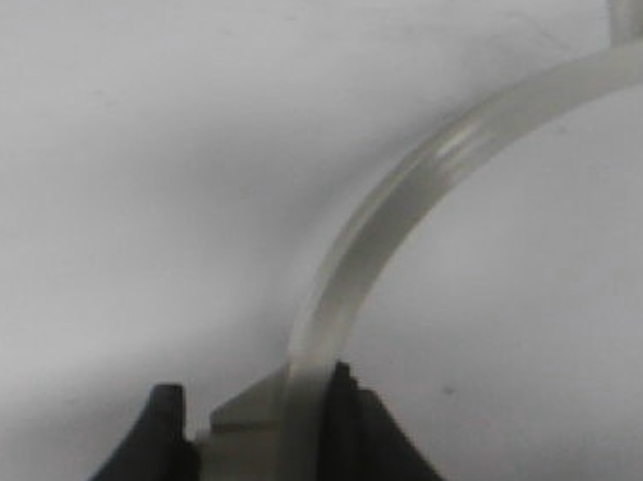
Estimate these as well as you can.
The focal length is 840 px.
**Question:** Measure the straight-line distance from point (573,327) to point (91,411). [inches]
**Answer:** about 4.2 inches

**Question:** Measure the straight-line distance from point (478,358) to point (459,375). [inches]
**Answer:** about 0.2 inches

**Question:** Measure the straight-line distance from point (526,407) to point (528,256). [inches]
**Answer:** about 1.3 inches

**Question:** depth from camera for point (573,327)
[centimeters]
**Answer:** about 19.1 centimeters

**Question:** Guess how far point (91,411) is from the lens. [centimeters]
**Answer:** about 18.1 centimeters

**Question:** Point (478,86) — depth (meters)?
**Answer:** about 0.191 meters

